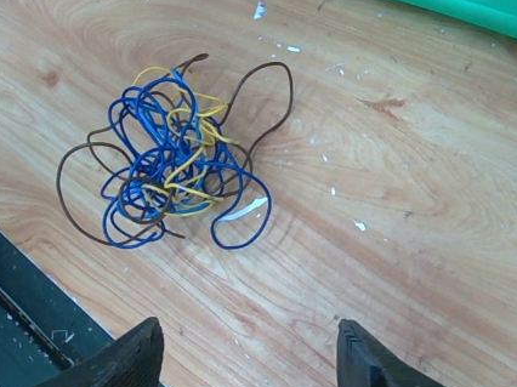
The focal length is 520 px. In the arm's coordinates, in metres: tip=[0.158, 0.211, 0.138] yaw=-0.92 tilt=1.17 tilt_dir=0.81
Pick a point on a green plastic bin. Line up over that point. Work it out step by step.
Green plastic bin: at (506, 4)
Where the gripper would land: (351, 369)
Error right in the picture ≈ 0.089 m
Error up in the picture ≈ 0.162 m
Picture right, in the arm's axes = (cos(yaw), sin(yaw)) = (cos(-0.92), sin(-0.92)) = (0.606, -0.796)
Picture up, in the arm's axes = (-sin(yaw), cos(yaw)) = (0.796, 0.606)
Move = error right · picture right + error up · picture up = 0.089 · (0.606, -0.796) + 0.162 · (0.796, 0.606) = (0.183, 0.027) m
Target = tip + move = (0.158, 0.211) + (0.183, 0.027) = (0.341, 0.238) m
Distance to move = √(0.183² + 0.027²) = 0.185 m
Already lined up (within 0.02 m)? 0.185 ≥ 0.02, so no
